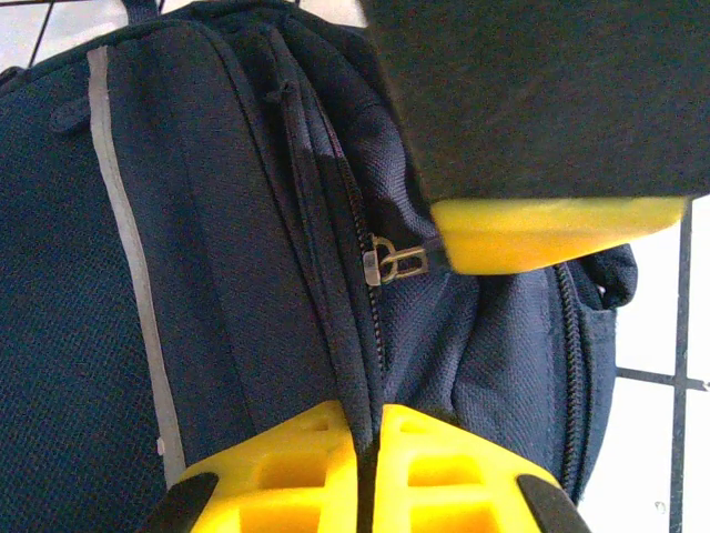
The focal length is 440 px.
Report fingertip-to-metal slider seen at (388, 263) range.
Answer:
4.0 cm
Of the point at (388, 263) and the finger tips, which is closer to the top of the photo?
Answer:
the point at (388, 263)
